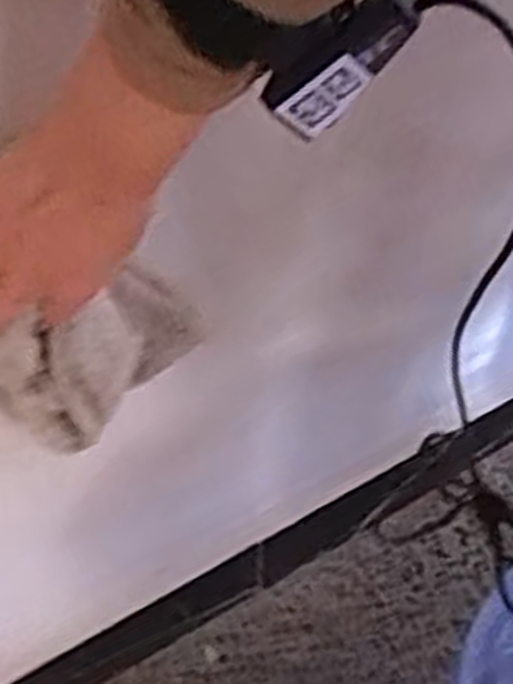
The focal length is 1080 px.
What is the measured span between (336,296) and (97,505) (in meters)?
0.23

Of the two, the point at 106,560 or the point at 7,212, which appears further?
the point at 106,560

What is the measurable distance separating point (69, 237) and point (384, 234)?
0.30 metres

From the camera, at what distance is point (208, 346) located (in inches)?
27.84

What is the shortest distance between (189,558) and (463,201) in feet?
1.19

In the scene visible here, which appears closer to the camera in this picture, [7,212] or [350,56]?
[350,56]

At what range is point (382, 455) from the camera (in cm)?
95.5

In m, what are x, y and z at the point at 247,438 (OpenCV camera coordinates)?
(-0.007, 0.075, 0.830)

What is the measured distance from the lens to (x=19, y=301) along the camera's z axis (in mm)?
524

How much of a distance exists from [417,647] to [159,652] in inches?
9.12

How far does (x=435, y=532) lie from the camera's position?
102.8cm

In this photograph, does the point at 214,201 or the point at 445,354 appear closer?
the point at 214,201

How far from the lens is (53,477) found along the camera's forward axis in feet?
2.38

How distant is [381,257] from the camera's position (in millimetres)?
760

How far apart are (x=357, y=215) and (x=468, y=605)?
451 mm

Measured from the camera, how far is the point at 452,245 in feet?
2.63

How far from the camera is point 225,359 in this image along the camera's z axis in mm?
745

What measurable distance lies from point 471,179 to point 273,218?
17.1 cm

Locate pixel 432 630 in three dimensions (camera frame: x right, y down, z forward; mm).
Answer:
(161, 264, 968)

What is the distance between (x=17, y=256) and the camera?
0.51m

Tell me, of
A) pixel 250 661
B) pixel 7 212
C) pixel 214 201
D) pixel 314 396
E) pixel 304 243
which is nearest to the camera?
pixel 7 212

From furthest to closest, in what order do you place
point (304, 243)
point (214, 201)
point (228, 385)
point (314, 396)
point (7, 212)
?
point (314, 396), point (228, 385), point (304, 243), point (214, 201), point (7, 212)

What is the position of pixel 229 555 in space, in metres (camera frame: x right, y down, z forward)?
(-0.022, 0.181, 0.908)
